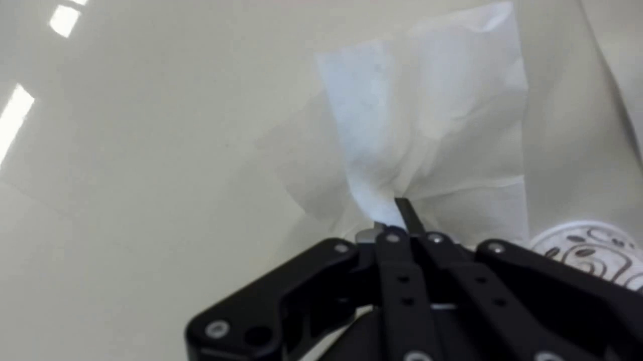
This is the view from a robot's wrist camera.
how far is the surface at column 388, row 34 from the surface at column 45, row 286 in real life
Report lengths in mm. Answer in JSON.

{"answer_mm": 219}

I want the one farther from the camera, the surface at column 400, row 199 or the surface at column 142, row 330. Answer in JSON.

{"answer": "surface at column 142, row 330"}

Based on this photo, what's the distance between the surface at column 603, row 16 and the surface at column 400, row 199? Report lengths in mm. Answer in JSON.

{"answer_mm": 141}

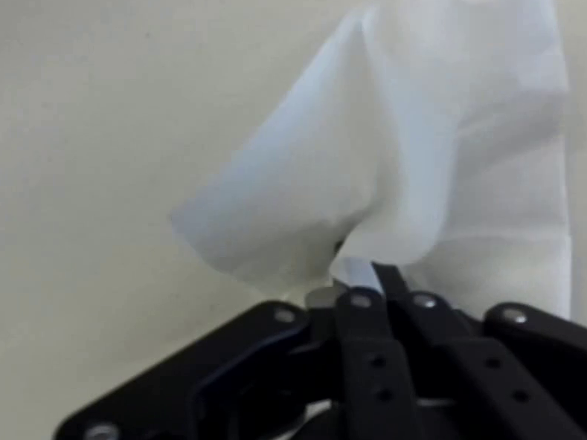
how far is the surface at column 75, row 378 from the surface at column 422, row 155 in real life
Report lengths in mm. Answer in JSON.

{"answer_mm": 154}

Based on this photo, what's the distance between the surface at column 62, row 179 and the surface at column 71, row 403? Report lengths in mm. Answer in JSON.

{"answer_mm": 90}

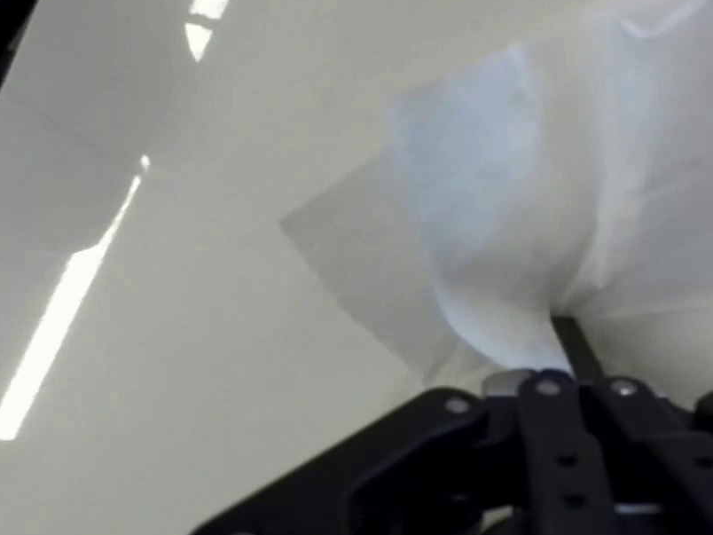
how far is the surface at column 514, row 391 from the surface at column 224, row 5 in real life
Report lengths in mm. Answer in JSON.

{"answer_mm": 126}

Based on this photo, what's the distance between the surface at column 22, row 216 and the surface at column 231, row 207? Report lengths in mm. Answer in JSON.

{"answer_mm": 65}

